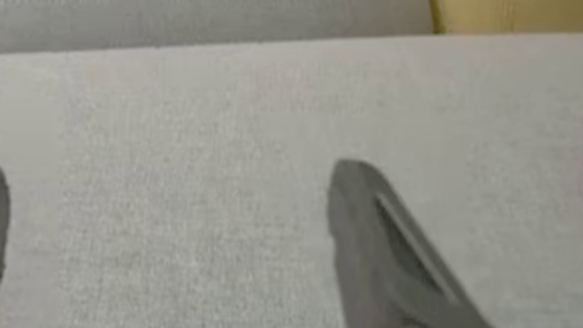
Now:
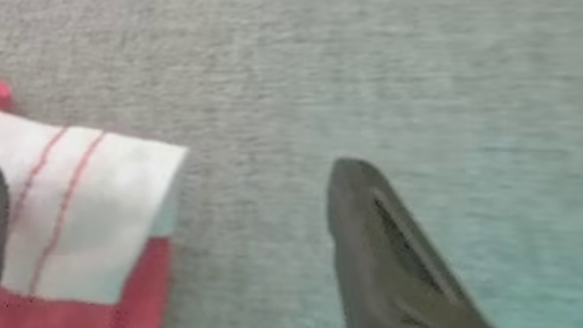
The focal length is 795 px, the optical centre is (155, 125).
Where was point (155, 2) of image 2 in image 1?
[88, 311]
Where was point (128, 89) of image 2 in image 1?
out of view
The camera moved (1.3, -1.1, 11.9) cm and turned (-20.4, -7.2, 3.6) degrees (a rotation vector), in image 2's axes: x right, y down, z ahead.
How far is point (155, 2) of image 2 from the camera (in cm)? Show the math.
Same point in image 1: (88, 311)
Lens distortion: small
Without the rotation = (88, 311) rotated by (20.4, 7.2, -3.6) degrees = (192, 24)
Disparity in x = 192 - 155 = 37 px
Pixels from centre = 192 - 155 = 37 px
Depth = (focal length × move right - pixels from centre × move ahead) / disparity = (795 × 1.3 - 37 × 11.9) / 37 = (1033.5 - 440.3) / 37 = 593.2 / 37 = 16.0 cm
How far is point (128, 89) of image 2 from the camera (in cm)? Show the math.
Same point in image 1: out of view, so can't triangulate
Depth ≈ 14.4 cm
